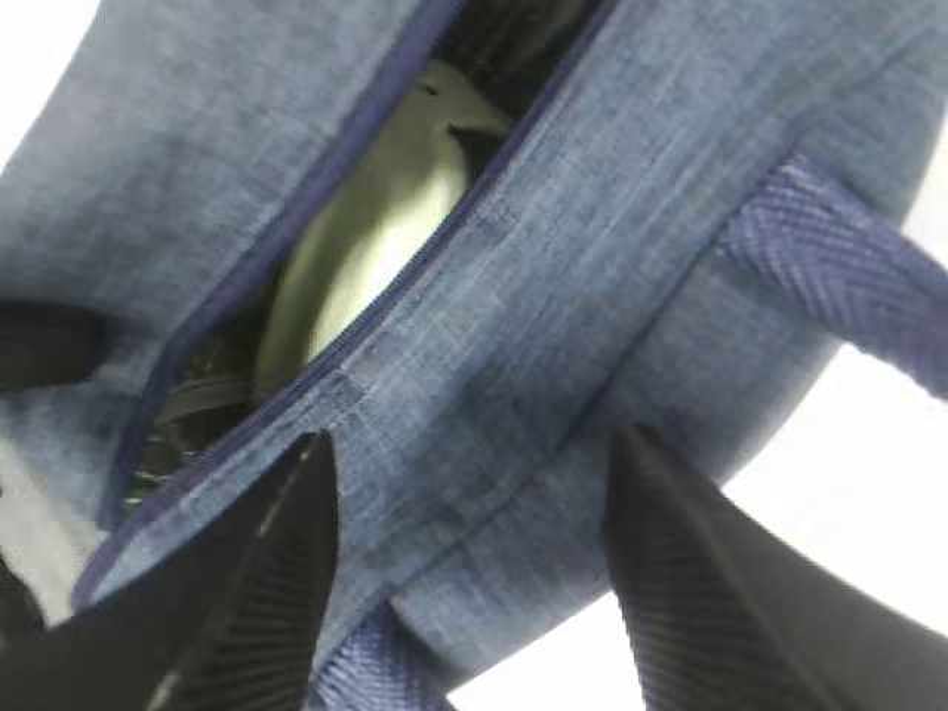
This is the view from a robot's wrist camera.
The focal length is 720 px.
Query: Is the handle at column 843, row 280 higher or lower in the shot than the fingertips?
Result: The handle at column 843, row 280 is higher in the shot.
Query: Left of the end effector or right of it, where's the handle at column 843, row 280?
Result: I'm going with right.
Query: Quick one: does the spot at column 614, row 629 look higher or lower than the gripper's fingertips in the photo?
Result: In the photo, the spot at column 614, row 629 appears lower than the gripper's fingertips.
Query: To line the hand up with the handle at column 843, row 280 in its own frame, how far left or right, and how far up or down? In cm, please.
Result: You'd move 5.8 cm right and 3.3 cm up.
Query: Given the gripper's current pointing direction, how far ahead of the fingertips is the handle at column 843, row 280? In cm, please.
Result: 0.5 cm in the pointing direction.
